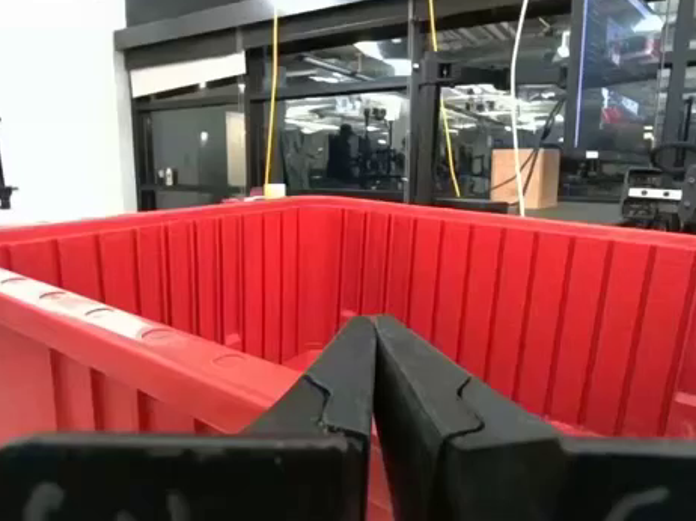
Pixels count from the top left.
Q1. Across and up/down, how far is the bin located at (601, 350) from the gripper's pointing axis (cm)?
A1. 24.8 cm to the right; 18.5 cm down

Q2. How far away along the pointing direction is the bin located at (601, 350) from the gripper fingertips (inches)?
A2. About 11.9 in

